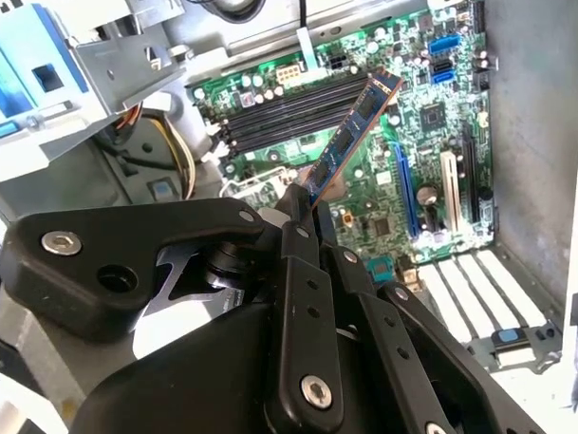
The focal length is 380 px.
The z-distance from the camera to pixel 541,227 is 303 millimetres.
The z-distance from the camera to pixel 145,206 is 91 millimetres.
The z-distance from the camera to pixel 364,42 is 304 millimetres.
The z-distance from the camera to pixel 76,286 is 65 millimetres.
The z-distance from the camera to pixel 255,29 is 314 millimetres.
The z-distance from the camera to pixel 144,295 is 70 millimetres.
